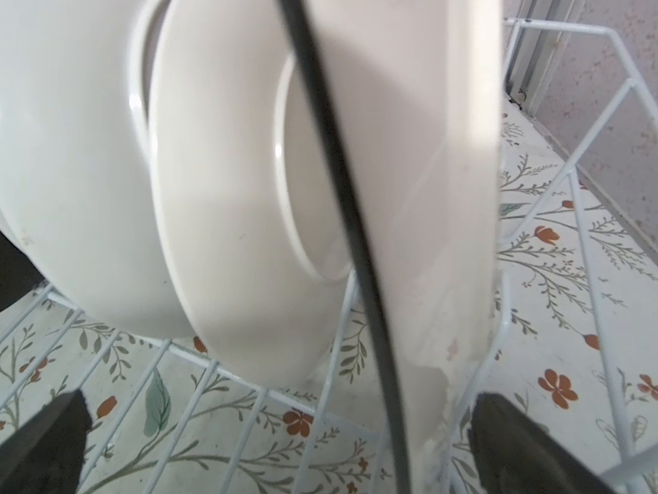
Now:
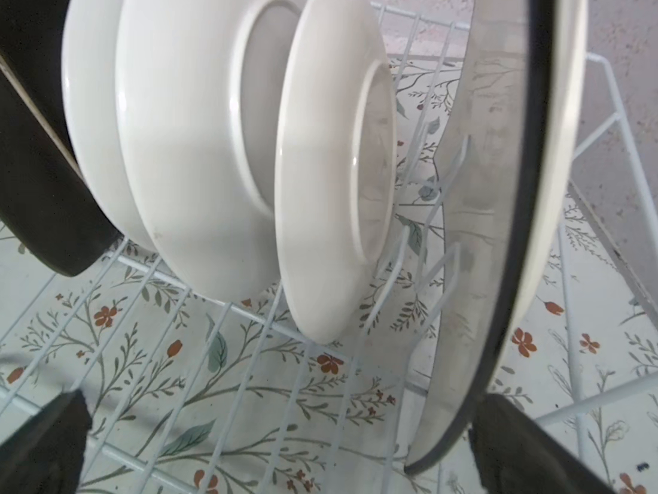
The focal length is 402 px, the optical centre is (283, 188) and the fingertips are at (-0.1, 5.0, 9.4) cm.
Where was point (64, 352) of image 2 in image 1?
out of view
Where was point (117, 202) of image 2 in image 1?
out of view
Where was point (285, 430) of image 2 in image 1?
out of view
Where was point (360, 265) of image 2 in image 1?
[309, 279]
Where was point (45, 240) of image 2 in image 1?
out of view
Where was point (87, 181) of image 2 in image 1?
out of view
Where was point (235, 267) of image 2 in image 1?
[150, 289]
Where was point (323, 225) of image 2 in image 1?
[231, 208]
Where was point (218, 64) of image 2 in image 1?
[110, 57]
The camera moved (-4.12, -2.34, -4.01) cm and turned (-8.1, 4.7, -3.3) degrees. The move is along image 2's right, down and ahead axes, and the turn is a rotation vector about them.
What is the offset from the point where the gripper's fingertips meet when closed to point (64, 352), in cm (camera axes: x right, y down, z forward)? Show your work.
Match in image 1: out of view, so can't triangulate
Estimated depth ≈ 23.0 cm
Right of the camera ≈ -12.5 cm
Down from the camera ≈ 8.8 cm
Offset = (right, down, depth) - fingertips = (-12.5, 8.8, 23.0) - (-0.1, 5.0, 9.4) = (-12.4, 3.8, 13.6) cm
Between the fingers? no
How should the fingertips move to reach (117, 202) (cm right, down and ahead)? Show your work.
Match in image 1: out of view, so can't triangulate
Estimated depth ≈ 17.5 cm
Right of the camera = (x - centre x) · depth / focal length = (117 - 283) · 17.5 / 402 = -7.2 cm
Down from the camera = (y - centre y) · depth / focal length = (202 - 188) · 17.5 / 402 = 0.6 cm
Offset = (right, down, depth) - fingertips = (-7.2, 0.6, 17.5) - (-0.1, 5.0, 9.4) = (-7.1, -4.4, 8.1) cm
Between the fingers? no
